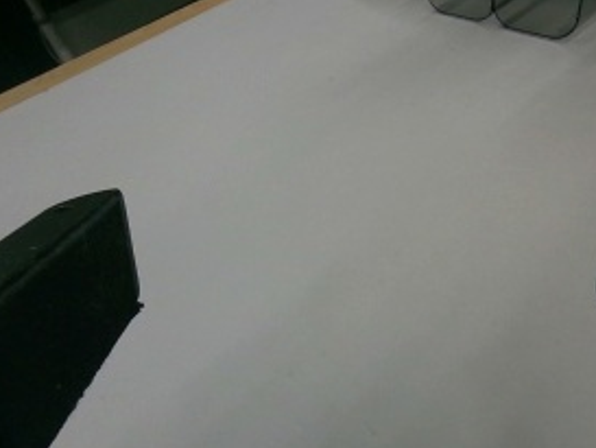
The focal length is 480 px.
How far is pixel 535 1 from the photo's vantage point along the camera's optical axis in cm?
29.6

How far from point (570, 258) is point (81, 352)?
18.2 centimetres

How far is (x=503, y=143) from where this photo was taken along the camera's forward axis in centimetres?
24.4

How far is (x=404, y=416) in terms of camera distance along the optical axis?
0.160 m

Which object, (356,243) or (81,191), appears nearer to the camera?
(356,243)

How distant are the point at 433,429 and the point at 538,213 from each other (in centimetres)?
11.0

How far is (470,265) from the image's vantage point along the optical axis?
0.196m

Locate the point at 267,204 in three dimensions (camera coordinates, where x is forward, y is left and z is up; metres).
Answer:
(0.255, 0.016, 0.010)

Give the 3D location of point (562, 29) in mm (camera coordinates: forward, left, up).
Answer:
(293, -171, 126)

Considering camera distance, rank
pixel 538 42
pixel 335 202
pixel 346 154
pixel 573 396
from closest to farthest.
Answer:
1. pixel 573 396
2. pixel 335 202
3. pixel 346 154
4. pixel 538 42

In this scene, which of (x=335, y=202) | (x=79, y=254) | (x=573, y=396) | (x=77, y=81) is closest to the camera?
(x=79, y=254)

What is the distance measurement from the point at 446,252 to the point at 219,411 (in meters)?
0.113

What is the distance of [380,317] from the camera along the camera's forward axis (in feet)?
0.622

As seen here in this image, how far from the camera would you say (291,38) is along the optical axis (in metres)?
0.390

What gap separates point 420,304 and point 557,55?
20.6 cm

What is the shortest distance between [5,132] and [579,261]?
16.22 inches

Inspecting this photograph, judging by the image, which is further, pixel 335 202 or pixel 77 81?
pixel 77 81

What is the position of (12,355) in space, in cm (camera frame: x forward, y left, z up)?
(6.4, 3.7, -1.7)

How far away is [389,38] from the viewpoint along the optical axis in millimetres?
353

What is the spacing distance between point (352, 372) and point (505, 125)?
16.4cm

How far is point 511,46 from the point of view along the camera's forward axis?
1.007 feet

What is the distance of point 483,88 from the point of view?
28.2cm

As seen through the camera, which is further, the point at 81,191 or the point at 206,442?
the point at 81,191
